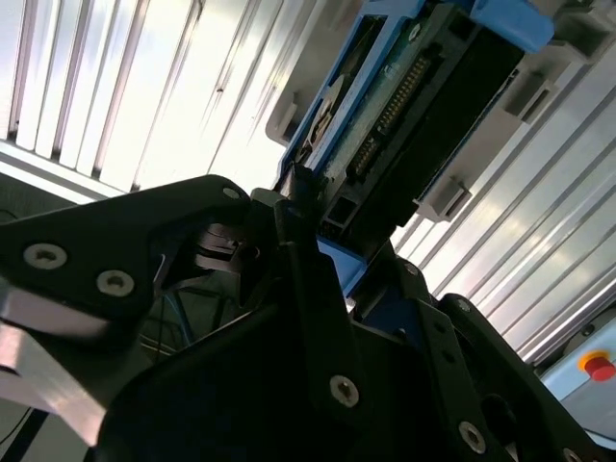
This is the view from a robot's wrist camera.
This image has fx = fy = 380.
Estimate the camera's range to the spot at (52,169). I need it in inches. Close to 14.9 in.
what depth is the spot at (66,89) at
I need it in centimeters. The spot at (66,89) sits about 34.1 cm away.
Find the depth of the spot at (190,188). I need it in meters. The spot at (190,188) sits about 0.106 m away.
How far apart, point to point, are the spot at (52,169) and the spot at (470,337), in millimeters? I'd say 413 mm.
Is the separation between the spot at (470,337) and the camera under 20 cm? Yes.
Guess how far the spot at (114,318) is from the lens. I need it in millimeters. That's 65 mm.
